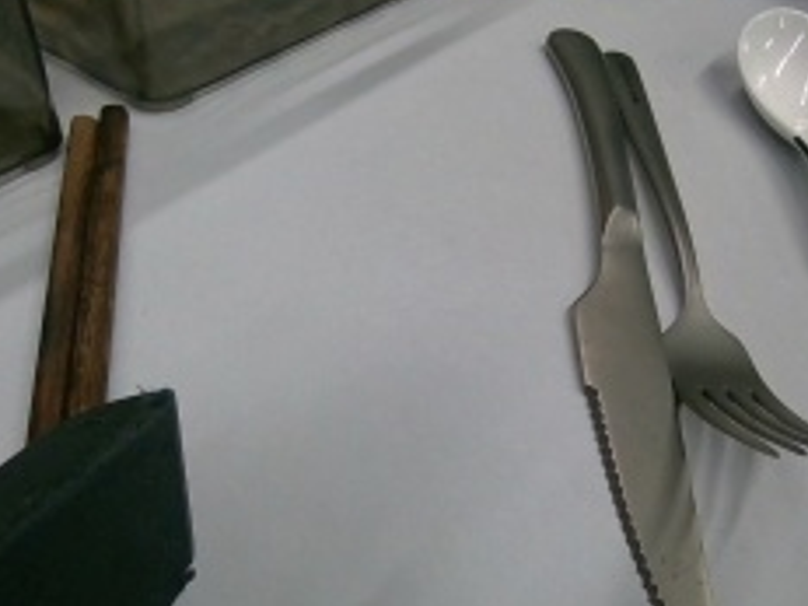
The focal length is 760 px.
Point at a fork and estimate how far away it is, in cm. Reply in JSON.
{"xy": [725, 394], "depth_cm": 17.3}
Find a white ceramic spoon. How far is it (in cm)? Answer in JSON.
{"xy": [792, 54], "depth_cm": 26.1}
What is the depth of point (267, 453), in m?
0.15
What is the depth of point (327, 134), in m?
0.22
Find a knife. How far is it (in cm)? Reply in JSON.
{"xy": [617, 324], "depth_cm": 18.3}
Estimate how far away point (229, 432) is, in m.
0.15
